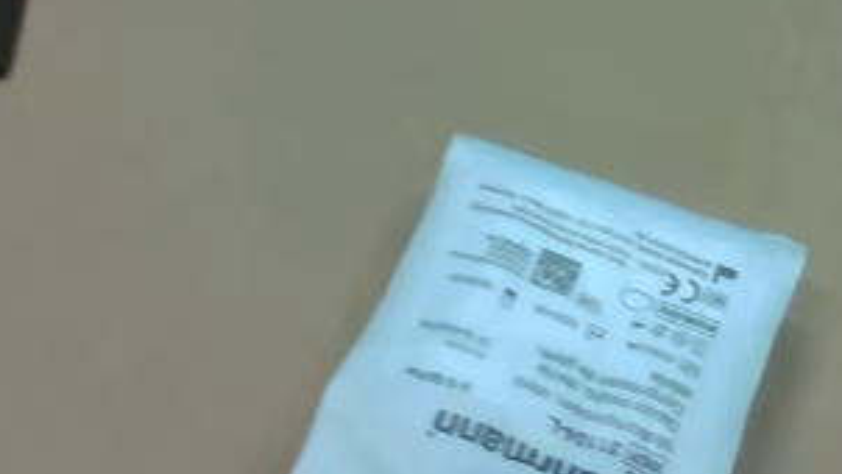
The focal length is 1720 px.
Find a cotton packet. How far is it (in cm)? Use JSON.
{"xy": [542, 394], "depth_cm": 30.6}
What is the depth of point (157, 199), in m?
0.350
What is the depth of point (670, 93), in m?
0.384
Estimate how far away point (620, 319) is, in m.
0.321
